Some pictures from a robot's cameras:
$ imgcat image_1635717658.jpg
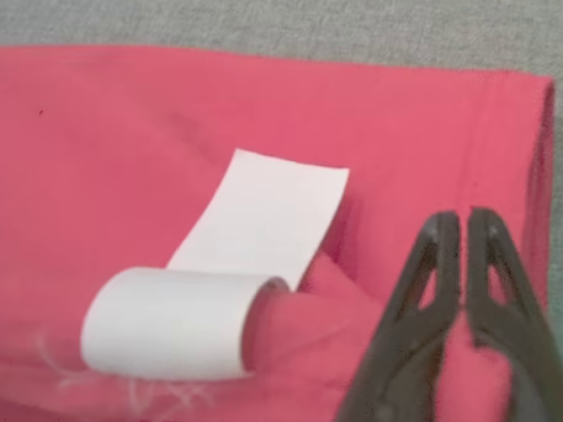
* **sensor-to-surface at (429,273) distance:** 86 millimeters
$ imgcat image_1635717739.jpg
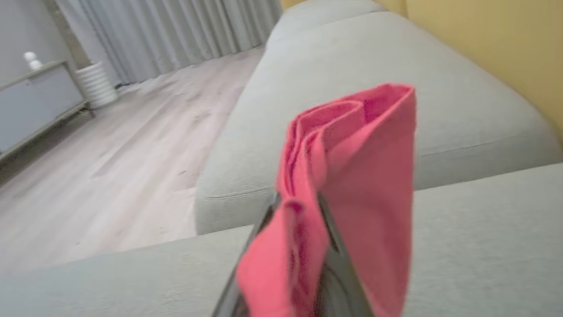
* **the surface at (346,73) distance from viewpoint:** 712 millimeters
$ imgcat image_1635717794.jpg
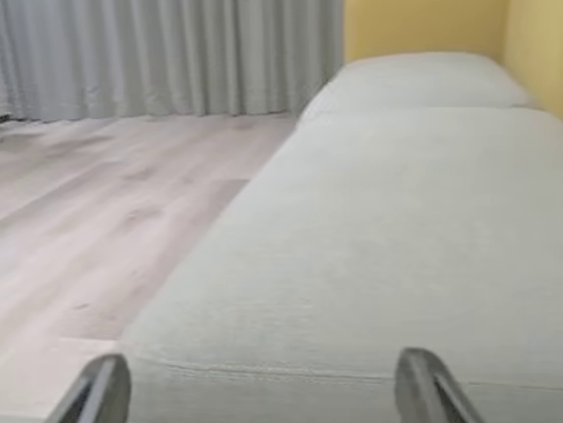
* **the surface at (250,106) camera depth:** 3694 millimeters
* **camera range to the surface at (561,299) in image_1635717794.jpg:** 540 millimeters
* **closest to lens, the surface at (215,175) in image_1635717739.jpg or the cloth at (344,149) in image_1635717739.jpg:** The cloth at (344,149) in image_1635717739.jpg
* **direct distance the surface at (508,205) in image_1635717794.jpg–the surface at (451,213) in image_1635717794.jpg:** 74 millimeters
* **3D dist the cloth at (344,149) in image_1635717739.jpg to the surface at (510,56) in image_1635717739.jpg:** 608 millimeters
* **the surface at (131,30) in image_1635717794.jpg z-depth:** 3702 millimeters
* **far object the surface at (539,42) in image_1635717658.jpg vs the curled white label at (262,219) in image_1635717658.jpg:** The surface at (539,42) in image_1635717658.jpg
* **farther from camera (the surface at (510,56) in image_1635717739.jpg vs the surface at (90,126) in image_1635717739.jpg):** The surface at (90,126) in image_1635717739.jpg
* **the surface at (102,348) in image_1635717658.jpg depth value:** 101 millimeters
